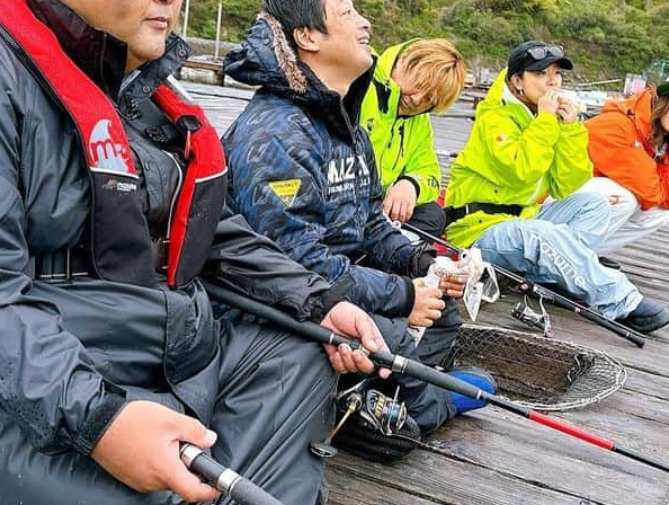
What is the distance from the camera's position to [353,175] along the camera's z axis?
267cm

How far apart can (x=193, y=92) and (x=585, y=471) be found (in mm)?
10271

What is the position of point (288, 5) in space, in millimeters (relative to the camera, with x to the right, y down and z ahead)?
(-137, -749, 2563)

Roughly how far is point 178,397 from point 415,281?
3.23ft

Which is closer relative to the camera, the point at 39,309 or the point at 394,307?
the point at 39,309

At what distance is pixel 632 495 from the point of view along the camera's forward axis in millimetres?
2417

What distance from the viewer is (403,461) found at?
2491 millimetres

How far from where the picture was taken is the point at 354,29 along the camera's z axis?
98.7 inches

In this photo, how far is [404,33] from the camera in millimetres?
41509

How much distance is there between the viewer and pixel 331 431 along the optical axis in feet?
7.19

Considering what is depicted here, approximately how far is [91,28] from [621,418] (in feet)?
7.37

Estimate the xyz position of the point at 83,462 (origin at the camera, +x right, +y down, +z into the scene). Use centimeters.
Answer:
(-44, 37, 157)

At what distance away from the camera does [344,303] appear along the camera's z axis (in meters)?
2.14

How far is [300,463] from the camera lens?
6.40ft

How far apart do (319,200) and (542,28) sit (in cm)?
4456

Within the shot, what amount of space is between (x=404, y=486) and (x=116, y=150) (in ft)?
4.10

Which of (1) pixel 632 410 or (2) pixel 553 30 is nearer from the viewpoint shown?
(1) pixel 632 410

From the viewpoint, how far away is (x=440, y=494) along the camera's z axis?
2.32 meters

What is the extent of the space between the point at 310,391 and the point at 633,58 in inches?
1821

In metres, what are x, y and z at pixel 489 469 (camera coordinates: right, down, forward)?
(0.46, 0.64, 2.50)

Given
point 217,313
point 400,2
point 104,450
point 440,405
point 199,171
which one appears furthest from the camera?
point 400,2

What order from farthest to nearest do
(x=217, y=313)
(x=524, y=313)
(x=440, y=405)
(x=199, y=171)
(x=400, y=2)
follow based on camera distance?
(x=400, y=2) > (x=524, y=313) > (x=440, y=405) > (x=217, y=313) > (x=199, y=171)

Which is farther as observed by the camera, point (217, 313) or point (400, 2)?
point (400, 2)
